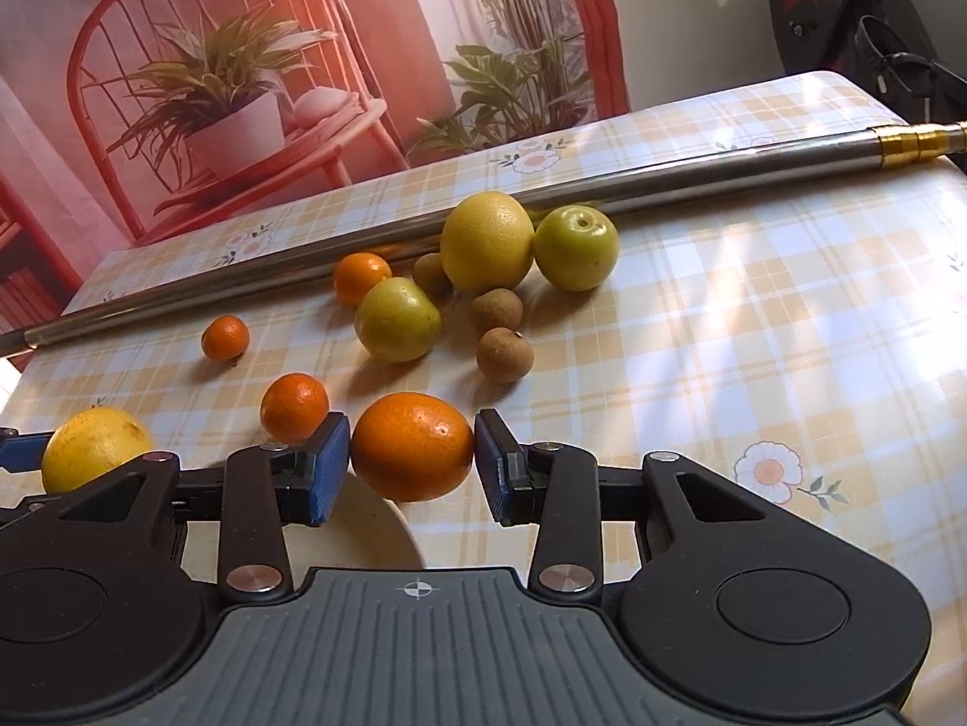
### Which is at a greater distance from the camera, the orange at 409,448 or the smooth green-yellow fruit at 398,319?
The smooth green-yellow fruit

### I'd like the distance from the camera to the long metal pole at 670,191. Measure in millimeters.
~297 mm

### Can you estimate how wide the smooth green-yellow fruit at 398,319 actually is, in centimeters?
~4.3 cm

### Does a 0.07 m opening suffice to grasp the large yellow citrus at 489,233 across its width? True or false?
True

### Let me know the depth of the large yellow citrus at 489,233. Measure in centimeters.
~28.3 cm

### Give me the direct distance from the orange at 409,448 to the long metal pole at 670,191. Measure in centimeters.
~25.4 cm

